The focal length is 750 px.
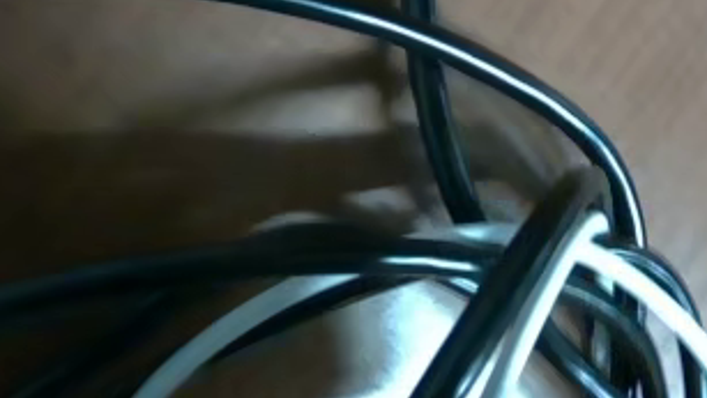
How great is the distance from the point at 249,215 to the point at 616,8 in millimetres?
69

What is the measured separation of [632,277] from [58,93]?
0.252ft

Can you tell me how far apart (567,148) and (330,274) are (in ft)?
0.159

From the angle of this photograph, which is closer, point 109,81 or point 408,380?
point 109,81

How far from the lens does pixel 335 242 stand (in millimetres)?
99

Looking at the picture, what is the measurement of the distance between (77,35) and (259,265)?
0.035 meters

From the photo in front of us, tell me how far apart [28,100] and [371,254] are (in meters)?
0.045

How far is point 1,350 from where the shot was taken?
0.095 m

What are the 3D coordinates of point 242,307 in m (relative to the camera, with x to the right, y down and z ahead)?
(-0.015, 0.015, 0.103)

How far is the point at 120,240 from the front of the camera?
98 mm

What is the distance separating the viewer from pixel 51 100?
94 mm

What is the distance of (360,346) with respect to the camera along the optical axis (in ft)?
0.370

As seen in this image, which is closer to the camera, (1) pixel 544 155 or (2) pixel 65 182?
(2) pixel 65 182

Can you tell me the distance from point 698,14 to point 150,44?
0.093m

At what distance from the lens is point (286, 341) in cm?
10.8

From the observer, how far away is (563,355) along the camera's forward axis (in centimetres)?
10.8

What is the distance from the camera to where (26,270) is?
95mm

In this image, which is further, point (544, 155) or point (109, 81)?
point (544, 155)

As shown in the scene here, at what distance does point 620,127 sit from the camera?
126 mm

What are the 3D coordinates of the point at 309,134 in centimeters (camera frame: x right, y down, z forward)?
(-0.6, -0.9, 10.6)

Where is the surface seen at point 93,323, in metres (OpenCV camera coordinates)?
(-0.033, 0.016, 0.098)
